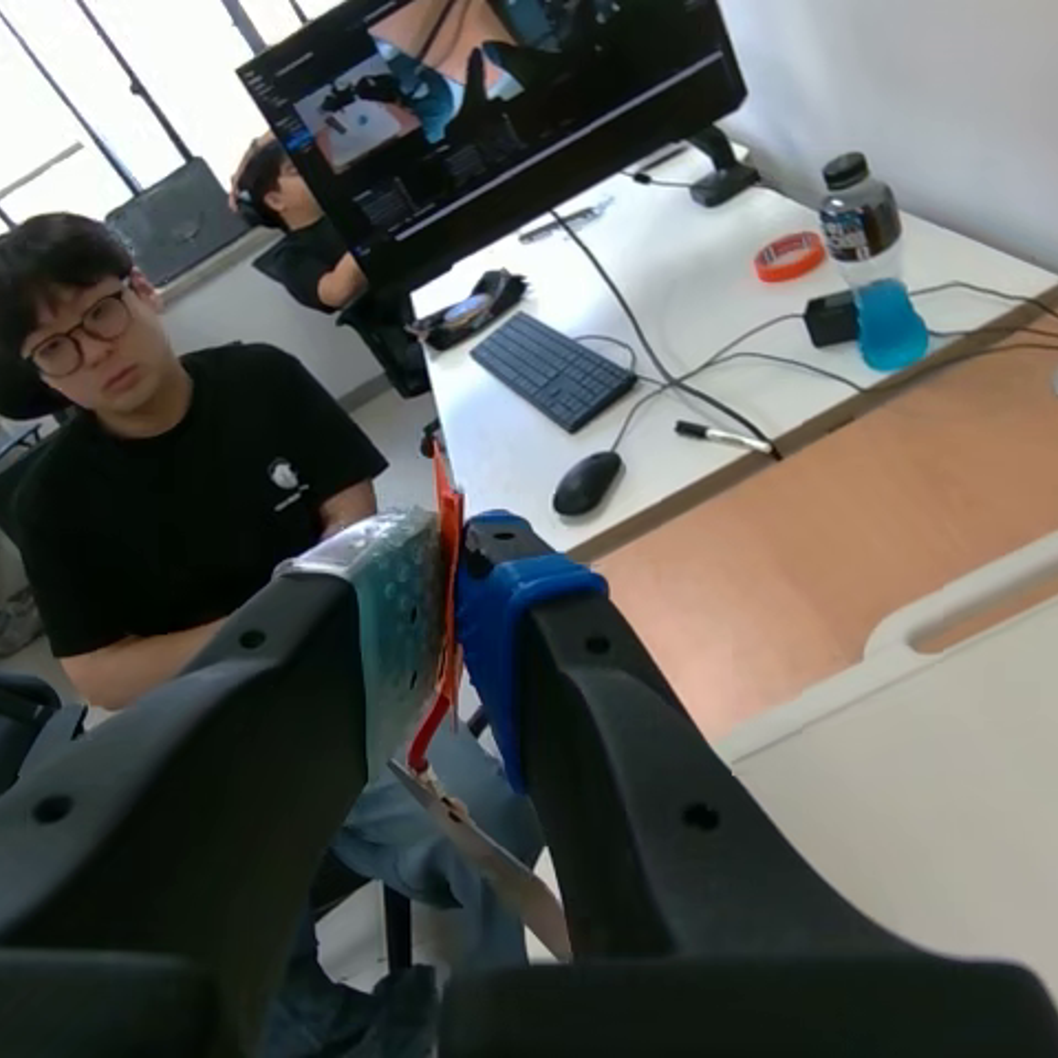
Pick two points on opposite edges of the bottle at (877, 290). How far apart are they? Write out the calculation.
Actual size ≈ 22.6 cm
Edges: (844, 155), (897, 368)
Size in pixels = √((897 - 844)² + (368 - 155)²) = 219 px
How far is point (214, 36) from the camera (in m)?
2.844
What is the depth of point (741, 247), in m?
1.262
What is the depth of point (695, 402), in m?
1.023
